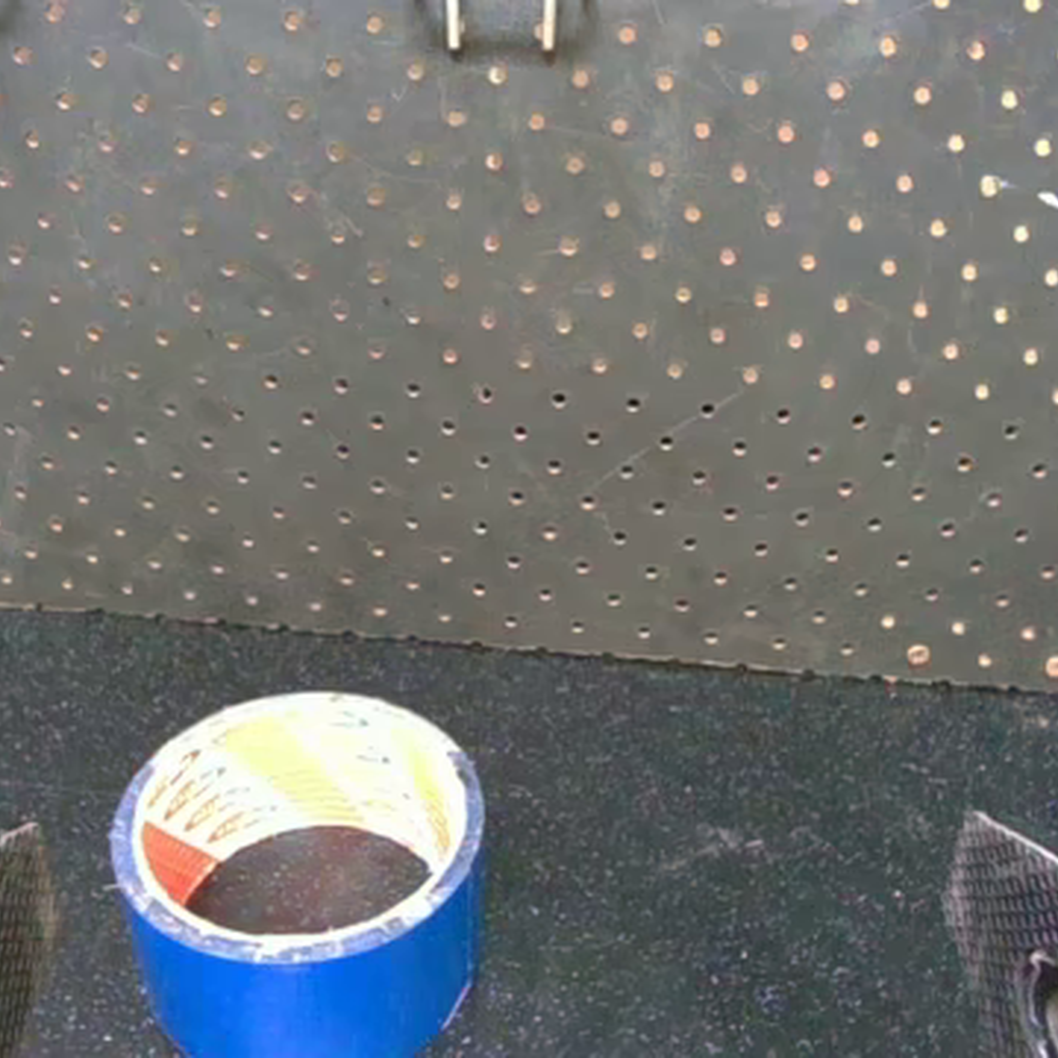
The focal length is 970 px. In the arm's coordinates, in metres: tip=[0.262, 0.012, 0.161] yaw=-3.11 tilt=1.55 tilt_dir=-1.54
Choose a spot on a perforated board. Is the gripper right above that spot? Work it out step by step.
Perforated board: pixel (844, 336)
Spot straight below the gripper: below the image
Offset right in the image ≈ 0.106 m
Offset up in the image ≈ 0.236 m
Image right, in the arm's axes = (cos(yaw), sin(yaw)) = (cos(-3.11), sin(-3.11)) = (-1.000, -0.032)
Image up, in the arm's axes = (-sin(yaw), cos(yaw)) = (0.032, -1.000)
Move = offset right · image right + offset up · image up = 0.106 · (-1.000, -0.032) + 0.236 · (0.032, -1.000) = (-0.098, -0.239) m
New position = tip + move = (0.262, 0.012) + (-0.098, -0.239) = (0.164, -0.227) m
Distance to move = √((-0.098)² + (-0.239)²) = 0.258 m
Lined up (within 0.02 m)? 0.258 ≥ 0.02, so no
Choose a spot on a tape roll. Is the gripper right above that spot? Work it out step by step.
Tape roll: pixel (295, 762)
Spot straight below the gripper: below the image
Offset right in the image ≈ -0.059 m
Offset up in the image ≈ 0.135 m
Image right, in the arm's axes = (cos(yaw), sin(yaw)) = (cos(-3.11), sin(-3.11)) = (-1.000, -0.032)
Image up, in the arm's axes = (-sin(yaw), cos(yaw)) = (0.032, -1.000)
Move = offset right · image right + offset up · image up = -0.059 · (-1.000, -0.032) + 0.135 · (0.032, -1.000) = (0.063, -0.133) m
New position = tip + move = (0.262, 0.012) + (0.063, -0.133) = (0.325, -0.121) m
Distance to move = √(0.063² + (-0.133)²) = 0.147 m
Lined up (within 0.02 m)? 0.147 ≥ 0.02, so no
